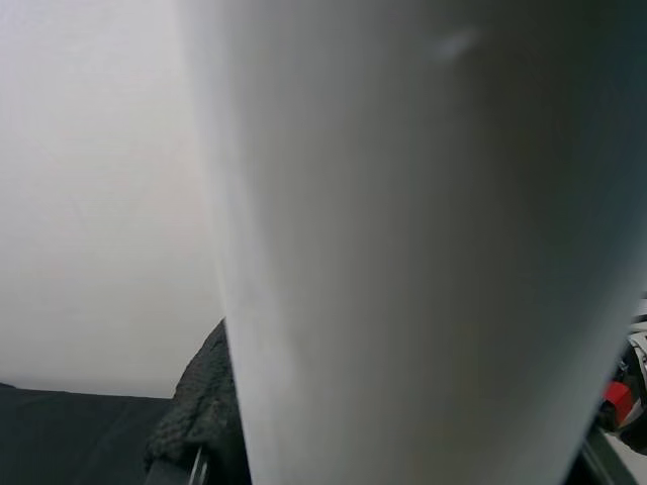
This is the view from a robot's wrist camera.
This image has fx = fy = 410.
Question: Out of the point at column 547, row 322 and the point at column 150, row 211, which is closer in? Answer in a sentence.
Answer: Of the point at column 547, row 322 and the point at column 150, row 211, the one in front from the camera's view is the point at column 547, row 322.

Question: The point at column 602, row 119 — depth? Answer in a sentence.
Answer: The point at column 602, row 119 has a depth from the camera of 12.3 centimetres.

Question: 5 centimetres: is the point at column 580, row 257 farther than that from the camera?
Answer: yes

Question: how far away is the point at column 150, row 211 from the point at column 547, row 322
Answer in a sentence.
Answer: The point at column 150, row 211 lies at a distance from the point at column 547, row 322 of about 47.3 centimetres.

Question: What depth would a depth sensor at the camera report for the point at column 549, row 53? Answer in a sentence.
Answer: The point at column 549, row 53 is at a depth of 11.7 centimetres.

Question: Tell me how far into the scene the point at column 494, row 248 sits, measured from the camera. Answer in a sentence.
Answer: The z-distance from the camera to the point at column 494, row 248 is 10.4 centimetres.

